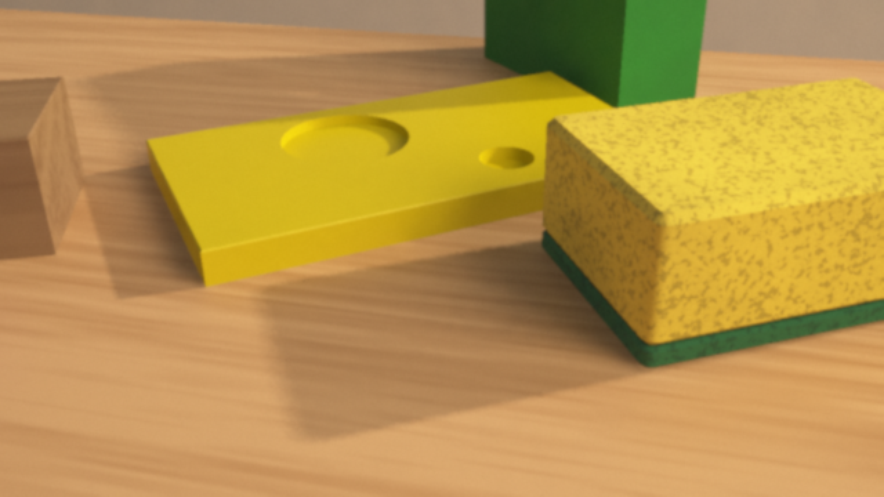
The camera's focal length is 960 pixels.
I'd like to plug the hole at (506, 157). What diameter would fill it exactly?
1.8 centimeters

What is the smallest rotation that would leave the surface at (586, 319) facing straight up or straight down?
0 deg

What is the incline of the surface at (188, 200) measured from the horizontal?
0 deg

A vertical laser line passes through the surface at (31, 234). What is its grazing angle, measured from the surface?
0 deg

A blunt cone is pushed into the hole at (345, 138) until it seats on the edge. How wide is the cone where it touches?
4.3 centimeters

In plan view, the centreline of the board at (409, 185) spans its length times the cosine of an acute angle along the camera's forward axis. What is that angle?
66 deg

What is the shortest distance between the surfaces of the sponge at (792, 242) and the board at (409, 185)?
1.9 centimeters

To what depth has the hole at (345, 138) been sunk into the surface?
0.4 centimeters

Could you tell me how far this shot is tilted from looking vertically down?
61 deg

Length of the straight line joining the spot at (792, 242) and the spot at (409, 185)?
11.6 centimeters

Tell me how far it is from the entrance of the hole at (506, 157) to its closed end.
0.5 centimeters

